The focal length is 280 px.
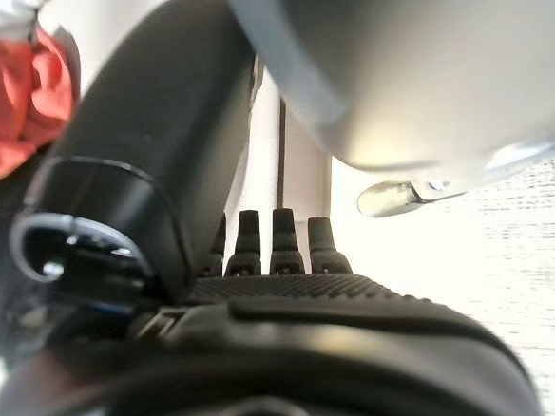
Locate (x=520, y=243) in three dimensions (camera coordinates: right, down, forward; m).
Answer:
(0.389, 0.057, 0.507)

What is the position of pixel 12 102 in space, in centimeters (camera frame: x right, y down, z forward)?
(-25.5, -10.2, 24.8)

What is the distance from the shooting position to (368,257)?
0.579 metres

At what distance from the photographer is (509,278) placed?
1.679 feet

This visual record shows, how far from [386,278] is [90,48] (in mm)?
586

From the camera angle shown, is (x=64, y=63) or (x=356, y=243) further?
(x=356, y=243)

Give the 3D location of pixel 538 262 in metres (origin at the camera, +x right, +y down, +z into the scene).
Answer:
(0.412, 0.087, 0.500)

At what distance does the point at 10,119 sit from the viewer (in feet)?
0.806

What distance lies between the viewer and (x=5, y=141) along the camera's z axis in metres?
0.240

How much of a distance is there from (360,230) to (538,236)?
0.265 metres

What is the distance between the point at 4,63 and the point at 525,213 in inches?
28.67

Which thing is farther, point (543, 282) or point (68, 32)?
point (543, 282)

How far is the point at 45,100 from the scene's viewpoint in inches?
10.74

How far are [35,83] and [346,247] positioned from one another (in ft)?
1.779

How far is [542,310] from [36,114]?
0.750 meters

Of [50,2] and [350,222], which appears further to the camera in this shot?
[350,222]

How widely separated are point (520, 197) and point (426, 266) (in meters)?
0.181

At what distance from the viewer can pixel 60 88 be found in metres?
0.283

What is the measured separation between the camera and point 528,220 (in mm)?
504

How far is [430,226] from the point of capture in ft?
1.796

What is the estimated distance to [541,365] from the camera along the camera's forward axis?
498 mm
